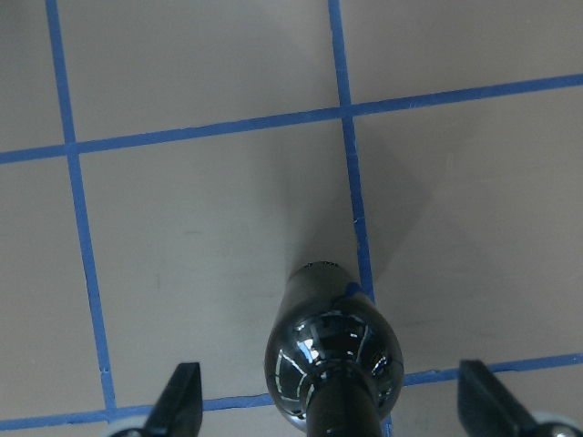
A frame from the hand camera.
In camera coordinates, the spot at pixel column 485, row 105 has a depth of 14.2 inches.
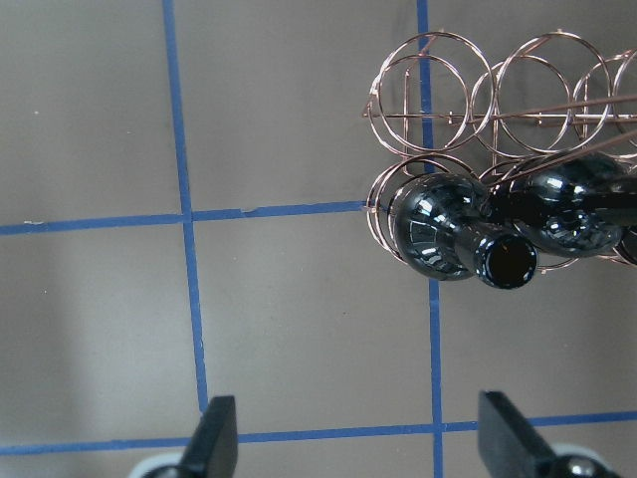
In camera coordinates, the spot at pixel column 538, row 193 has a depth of 11.9 inches.
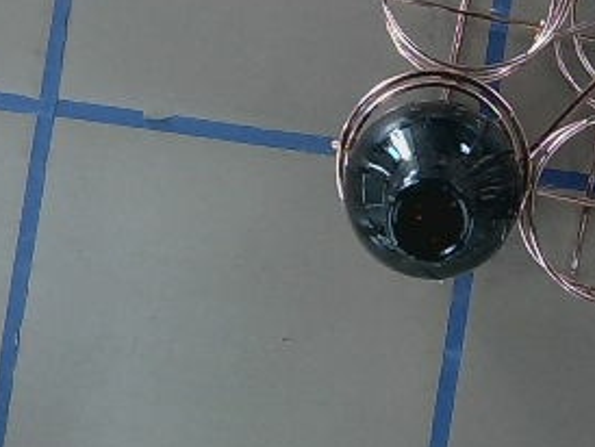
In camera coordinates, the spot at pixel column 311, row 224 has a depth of 22.2 inches.
